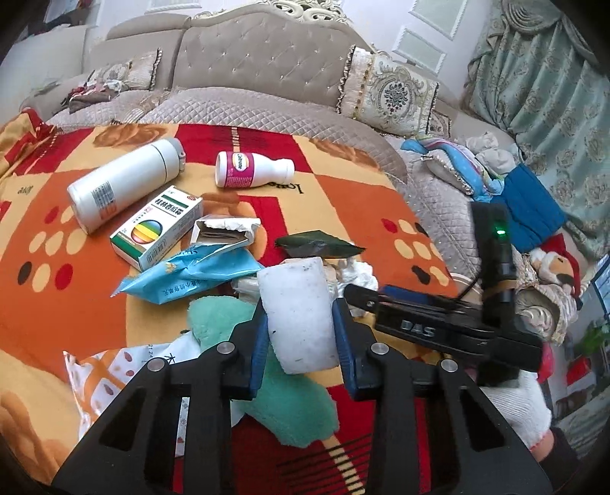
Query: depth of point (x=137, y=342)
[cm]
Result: 14.8 cm
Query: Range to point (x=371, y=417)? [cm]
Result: 15.6 cm
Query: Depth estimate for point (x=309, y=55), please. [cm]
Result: 107.8 cm
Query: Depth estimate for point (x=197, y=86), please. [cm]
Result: 112.4 cm
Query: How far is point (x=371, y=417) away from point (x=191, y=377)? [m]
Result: 0.166 m
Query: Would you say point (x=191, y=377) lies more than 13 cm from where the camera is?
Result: no
